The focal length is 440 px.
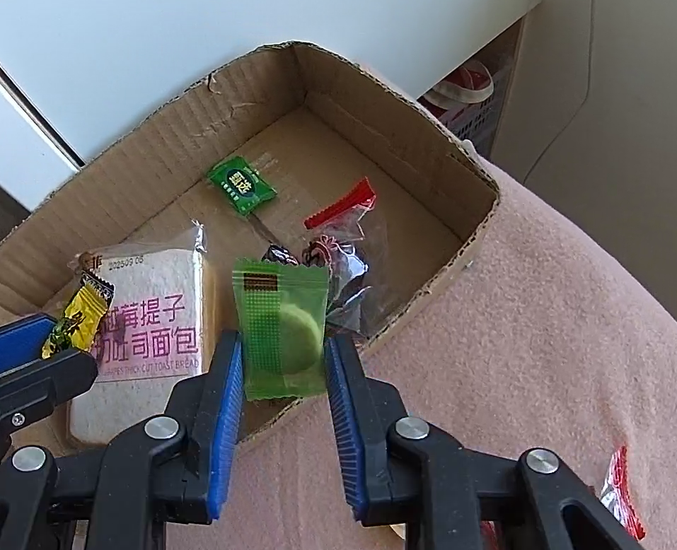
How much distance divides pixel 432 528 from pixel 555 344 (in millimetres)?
189

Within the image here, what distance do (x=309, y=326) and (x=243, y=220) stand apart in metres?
0.162

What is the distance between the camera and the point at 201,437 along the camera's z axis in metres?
0.076

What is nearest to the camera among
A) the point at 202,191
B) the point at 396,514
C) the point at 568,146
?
the point at 396,514

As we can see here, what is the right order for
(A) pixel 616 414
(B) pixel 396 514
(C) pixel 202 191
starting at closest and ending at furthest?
1. (B) pixel 396 514
2. (A) pixel 616 414
3. (C) pixel 202 191

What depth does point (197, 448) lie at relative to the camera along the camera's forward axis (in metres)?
0.074

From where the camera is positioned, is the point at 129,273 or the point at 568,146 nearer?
the point at 129,273

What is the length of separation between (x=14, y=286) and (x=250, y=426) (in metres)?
0.171

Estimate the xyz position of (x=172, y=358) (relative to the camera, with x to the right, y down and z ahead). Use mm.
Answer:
(-73, 38, 182)

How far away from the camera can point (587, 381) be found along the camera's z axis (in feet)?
0.669

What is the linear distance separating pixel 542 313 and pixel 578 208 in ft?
1.924

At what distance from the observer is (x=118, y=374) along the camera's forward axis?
0.187 metres

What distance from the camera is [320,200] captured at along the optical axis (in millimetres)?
256

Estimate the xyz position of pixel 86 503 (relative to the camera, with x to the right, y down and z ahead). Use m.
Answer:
(-0.042, 0.042, 0.060)

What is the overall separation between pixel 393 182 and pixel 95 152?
0.182m

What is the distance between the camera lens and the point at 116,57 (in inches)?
7.48

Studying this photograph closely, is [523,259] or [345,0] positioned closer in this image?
[523,259]

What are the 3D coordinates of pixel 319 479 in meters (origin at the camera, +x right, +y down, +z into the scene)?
(-0.007, 0.103, 0.202)

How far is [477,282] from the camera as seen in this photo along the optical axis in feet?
0.769

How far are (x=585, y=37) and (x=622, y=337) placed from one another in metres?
0.478

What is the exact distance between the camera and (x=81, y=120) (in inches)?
7.90

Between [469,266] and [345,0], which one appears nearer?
[469,266]

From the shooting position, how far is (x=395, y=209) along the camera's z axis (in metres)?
0.251
